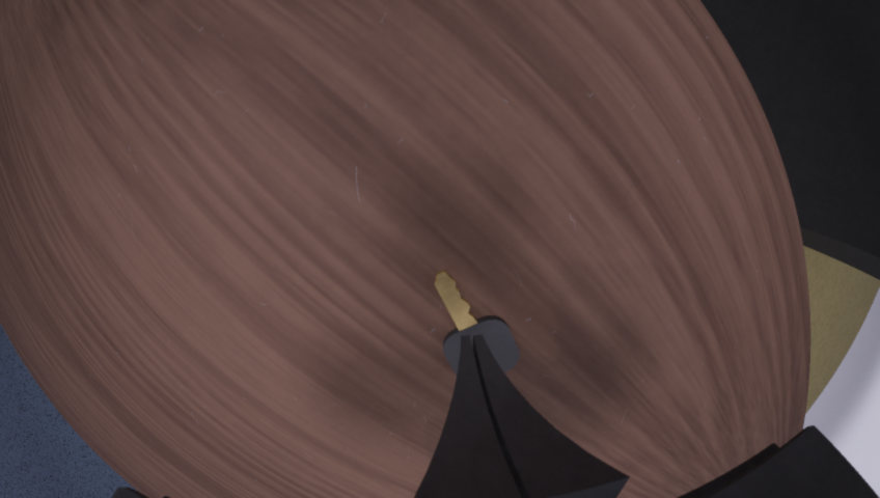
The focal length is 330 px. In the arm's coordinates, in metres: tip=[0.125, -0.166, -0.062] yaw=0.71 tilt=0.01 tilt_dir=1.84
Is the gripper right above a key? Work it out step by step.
Key: pixel (471, 326)
Where the gripper would land: (466, 332)
Gap right in the picture ≈ 0.002 m
Gap up in the picture ≈ 0.002 m
Picture right, in the arm's axes = (cos(yaw), sin(yaw)) = (cos(0.71), sin(0.71)) = (0.758, 0.652)
Picture up, in the arm's axes = (-sin(yaw), cos(yaw)) = (-0.652, 0.758)
Move = gap right · picture right + gap up · picture up = 0.002 · (0.758, 0.652) + 0.002 · (-0.652, 0.758) = (0.000, 0.003) m
New position = tip + move = (0.125, -0.166) + (0.000, 0.003) = (0.125, -0.163) m
Distance to move = √(0.000² + 0.003²) = 0.003 m
Lined up (within 0.02 m)? 0.003 < 0.02, so yes
